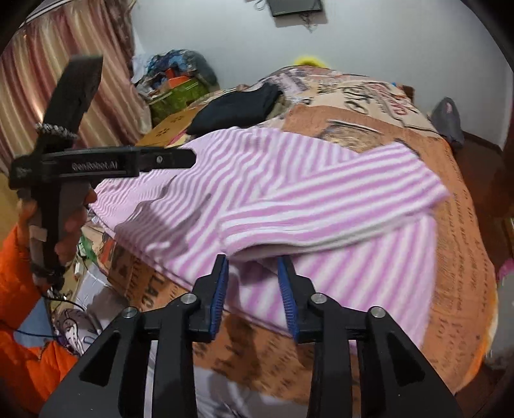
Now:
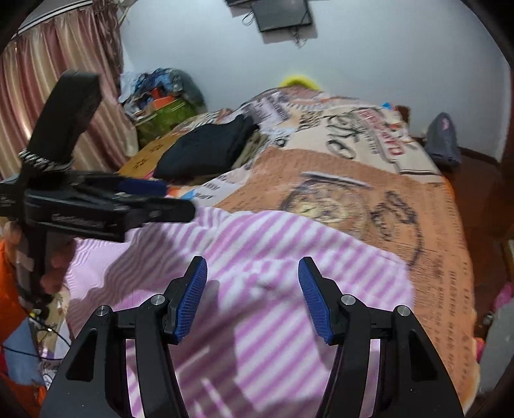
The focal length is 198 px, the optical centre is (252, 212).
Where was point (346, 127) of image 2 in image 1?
[358, 93]
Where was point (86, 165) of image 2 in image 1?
[101, 143]
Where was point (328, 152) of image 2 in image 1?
[346, 108]
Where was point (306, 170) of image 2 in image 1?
[331, 118]
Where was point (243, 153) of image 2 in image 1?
[274, 110]
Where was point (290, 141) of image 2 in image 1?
[314, 101]
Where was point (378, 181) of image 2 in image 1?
[388, 130]
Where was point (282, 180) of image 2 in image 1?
[313, 124]
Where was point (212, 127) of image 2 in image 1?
[242, 93]
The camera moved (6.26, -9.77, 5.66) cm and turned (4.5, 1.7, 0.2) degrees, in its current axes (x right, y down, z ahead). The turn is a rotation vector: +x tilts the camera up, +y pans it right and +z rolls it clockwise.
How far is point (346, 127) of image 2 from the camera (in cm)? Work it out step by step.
In image 1: (358, 93)
Lens distortion: too large to triangulate
Depth ~ 39.7 cm
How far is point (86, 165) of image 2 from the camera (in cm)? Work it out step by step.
In image 1: (101, 143)
Lens distortion: too large to triangulate
Depth ~ 119.5 cm
